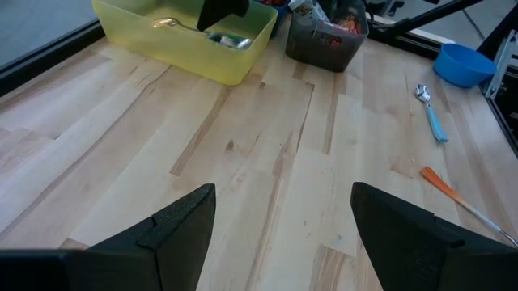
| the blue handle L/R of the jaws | Right. |
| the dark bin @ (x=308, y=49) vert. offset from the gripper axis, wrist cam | 6.1 centimeters up. |
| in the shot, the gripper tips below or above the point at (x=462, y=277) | Above. |
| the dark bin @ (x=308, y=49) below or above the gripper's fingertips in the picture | Above. |
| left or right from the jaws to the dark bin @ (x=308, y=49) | Right. |
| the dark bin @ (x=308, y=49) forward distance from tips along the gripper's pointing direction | 42.0 centimeters. |
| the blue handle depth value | 42.2 centimeters. |
